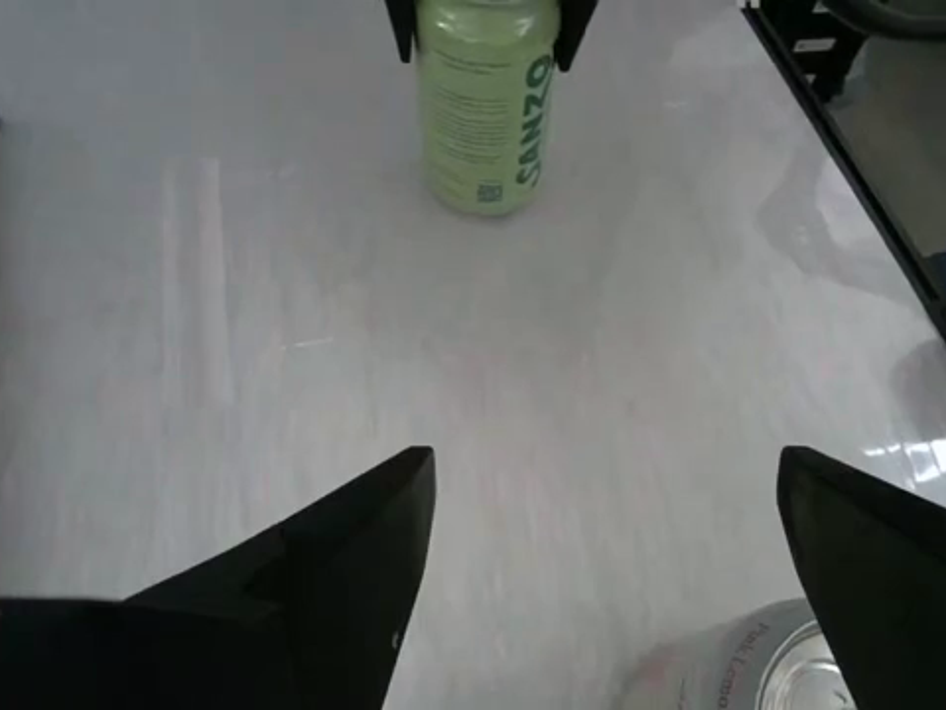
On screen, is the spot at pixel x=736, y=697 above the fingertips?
nope

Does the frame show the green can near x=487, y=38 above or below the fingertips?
above

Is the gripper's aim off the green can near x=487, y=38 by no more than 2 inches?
nope

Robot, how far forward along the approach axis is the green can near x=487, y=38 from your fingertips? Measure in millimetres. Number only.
194

